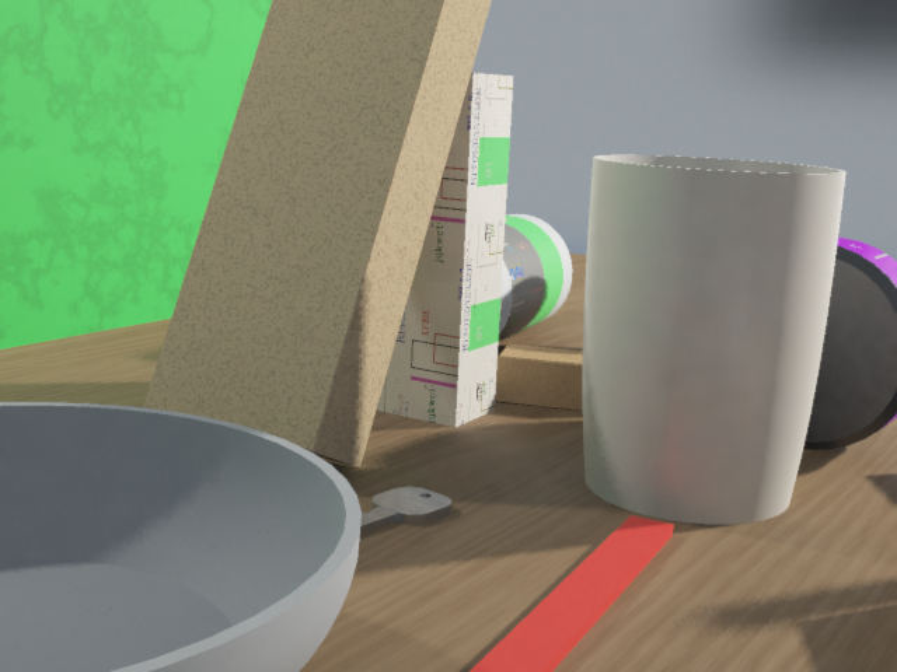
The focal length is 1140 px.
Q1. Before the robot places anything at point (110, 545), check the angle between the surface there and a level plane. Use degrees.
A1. 37

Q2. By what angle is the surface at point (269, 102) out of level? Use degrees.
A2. 65

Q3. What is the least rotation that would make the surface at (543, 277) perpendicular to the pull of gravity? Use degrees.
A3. 81

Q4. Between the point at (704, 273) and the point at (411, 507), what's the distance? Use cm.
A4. 12.0

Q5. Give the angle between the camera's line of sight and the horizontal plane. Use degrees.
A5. 12

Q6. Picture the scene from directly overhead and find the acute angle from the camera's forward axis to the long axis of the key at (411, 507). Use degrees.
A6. 41

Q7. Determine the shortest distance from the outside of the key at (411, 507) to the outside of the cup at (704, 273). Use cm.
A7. 5.5

